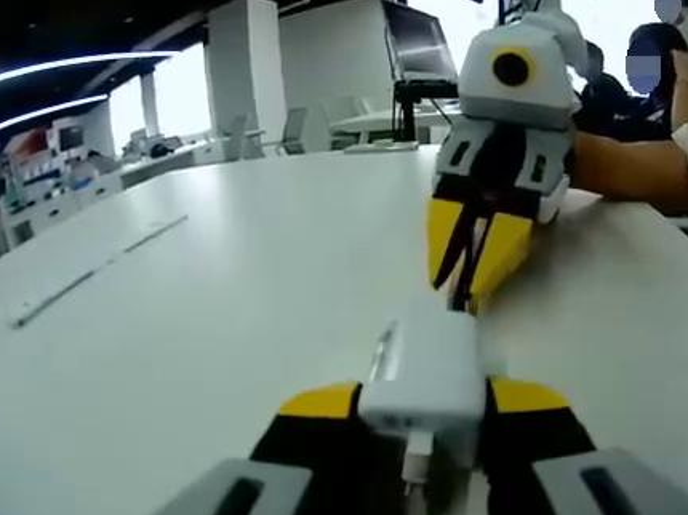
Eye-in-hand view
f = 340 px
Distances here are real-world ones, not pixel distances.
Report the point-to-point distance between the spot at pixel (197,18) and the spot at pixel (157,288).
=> Approx. 216.0 inches
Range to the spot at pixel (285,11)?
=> Approx. 168.4 inches
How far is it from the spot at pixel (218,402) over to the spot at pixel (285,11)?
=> Approx. 226.9 inches
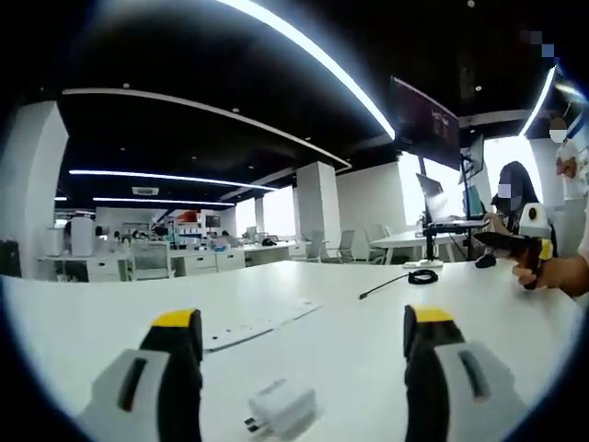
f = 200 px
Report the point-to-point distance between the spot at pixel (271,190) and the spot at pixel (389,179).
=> Approx. 145.5 inches
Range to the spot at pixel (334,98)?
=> Approx. 100.3 inches
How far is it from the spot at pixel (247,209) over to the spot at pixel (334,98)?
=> Approx. 182.2 inches
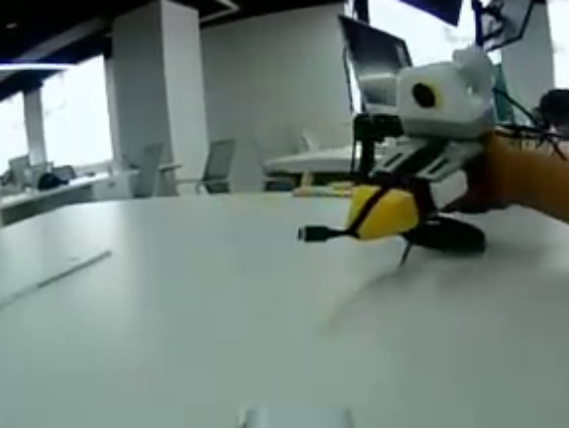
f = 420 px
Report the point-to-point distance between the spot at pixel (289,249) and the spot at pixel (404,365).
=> Approx. 9.2 inches
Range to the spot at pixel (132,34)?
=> Approx. 159.0 inches
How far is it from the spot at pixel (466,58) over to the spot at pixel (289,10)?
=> Approx. 202.0 inches
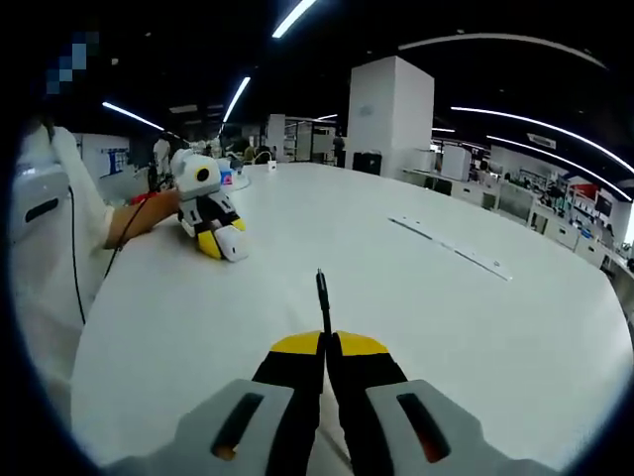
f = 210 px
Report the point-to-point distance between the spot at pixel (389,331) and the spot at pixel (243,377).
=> Approx. 5.1 inches
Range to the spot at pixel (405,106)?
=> Approx. 98.9 inches
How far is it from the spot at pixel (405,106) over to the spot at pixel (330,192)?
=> Approx. 112.0 inches
